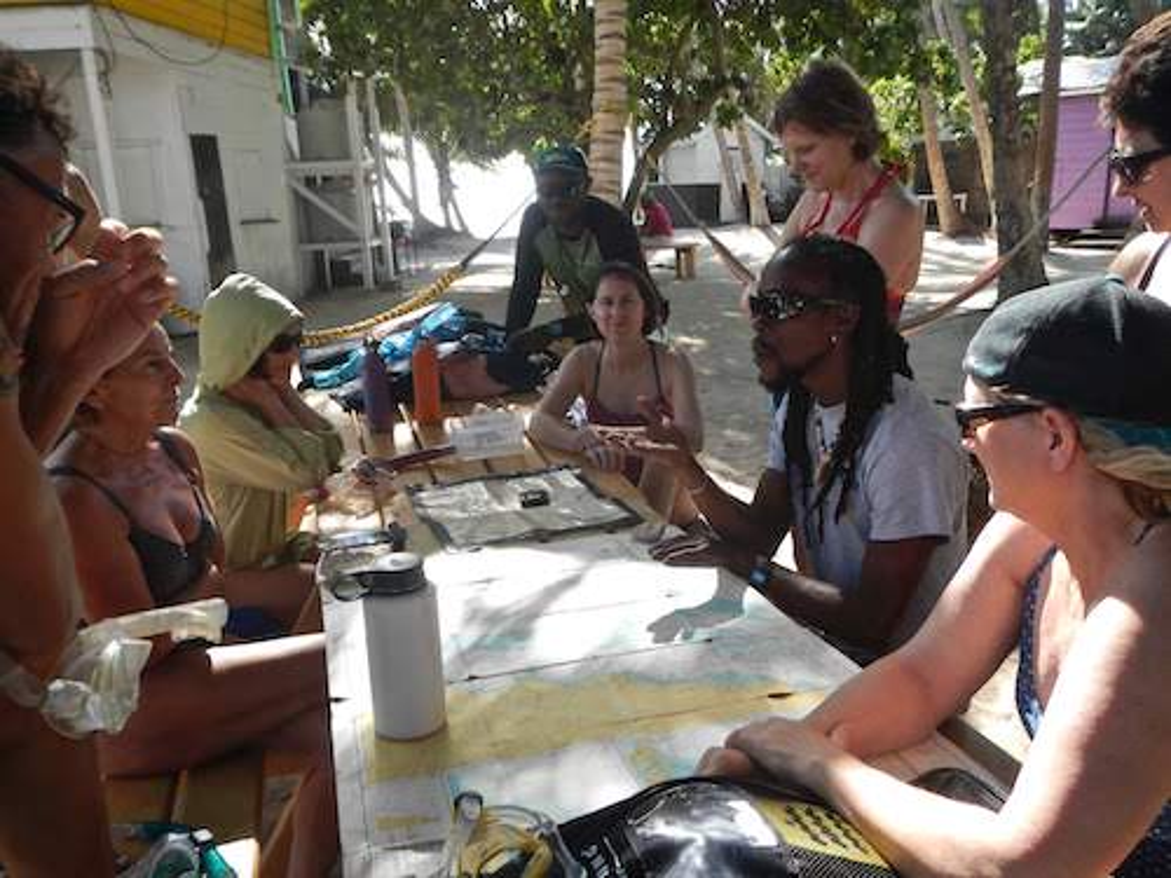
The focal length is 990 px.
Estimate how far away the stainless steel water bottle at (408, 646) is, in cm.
140.6
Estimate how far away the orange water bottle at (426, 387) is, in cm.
365.6
